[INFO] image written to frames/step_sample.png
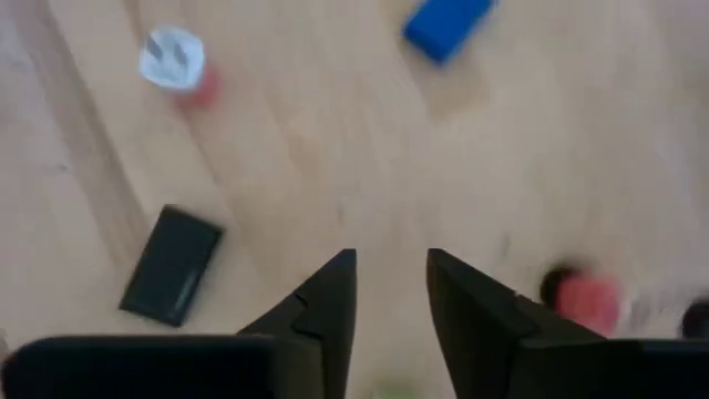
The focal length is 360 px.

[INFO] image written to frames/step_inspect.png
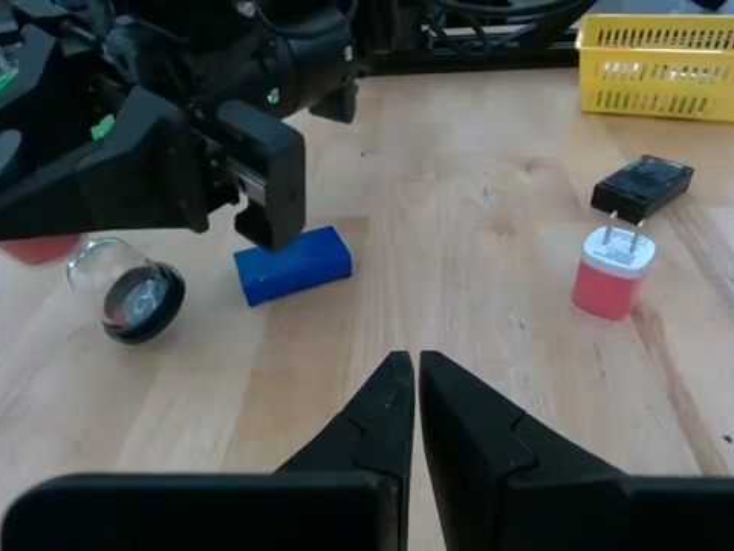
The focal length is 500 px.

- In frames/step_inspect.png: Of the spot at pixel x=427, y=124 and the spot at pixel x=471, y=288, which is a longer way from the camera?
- The spot at pixel x=427, y=124
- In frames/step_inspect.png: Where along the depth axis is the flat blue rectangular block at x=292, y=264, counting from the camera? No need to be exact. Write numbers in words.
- Two hundred seventy-five millimetres
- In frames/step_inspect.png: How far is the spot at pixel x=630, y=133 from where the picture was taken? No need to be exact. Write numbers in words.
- Four hundred millimetres
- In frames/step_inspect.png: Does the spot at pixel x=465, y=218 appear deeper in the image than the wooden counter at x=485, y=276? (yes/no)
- Yes
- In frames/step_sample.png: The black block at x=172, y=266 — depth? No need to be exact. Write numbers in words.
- One hundred ninety-nine millimetres
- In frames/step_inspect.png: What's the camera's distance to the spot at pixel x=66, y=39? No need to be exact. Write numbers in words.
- Two hundred twenty-five millimetres
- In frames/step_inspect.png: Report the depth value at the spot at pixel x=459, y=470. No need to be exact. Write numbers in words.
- Seventy-five millimetres
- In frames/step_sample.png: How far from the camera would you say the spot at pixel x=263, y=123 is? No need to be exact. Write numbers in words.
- Two hundred twenty-five millimetres
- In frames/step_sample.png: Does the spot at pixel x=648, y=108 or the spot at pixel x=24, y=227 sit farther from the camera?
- The spot at pixel x=648, y=108
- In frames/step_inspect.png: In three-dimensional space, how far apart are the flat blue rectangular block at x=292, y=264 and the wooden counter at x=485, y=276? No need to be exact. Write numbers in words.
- One hundred eight millimetres
